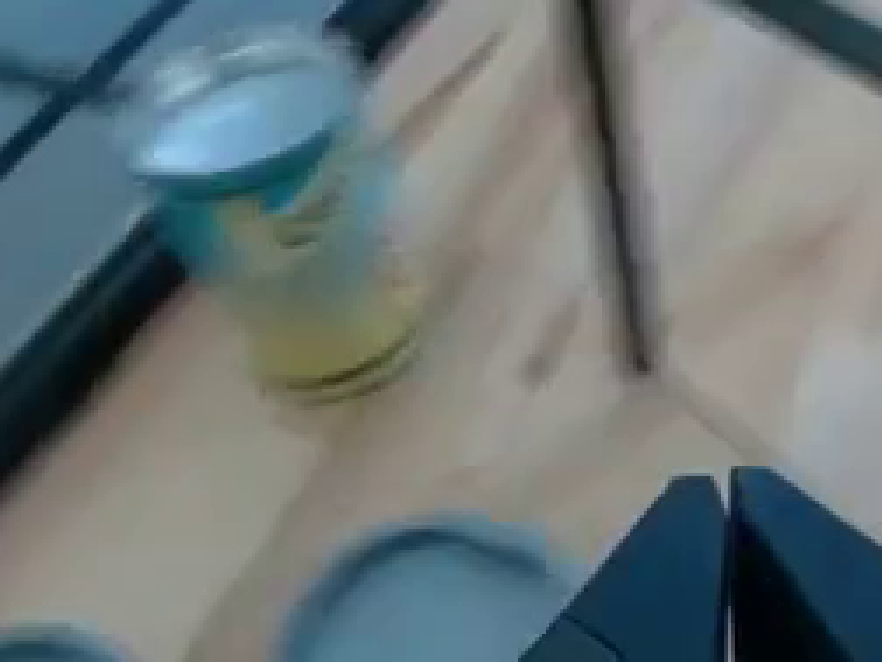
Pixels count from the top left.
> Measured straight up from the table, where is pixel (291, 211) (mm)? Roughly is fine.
78
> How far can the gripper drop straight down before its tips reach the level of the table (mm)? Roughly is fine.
186
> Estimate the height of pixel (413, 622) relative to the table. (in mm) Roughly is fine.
72
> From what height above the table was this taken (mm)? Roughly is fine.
282
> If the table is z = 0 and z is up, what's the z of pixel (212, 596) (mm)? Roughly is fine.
0
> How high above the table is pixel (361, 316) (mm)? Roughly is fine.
31
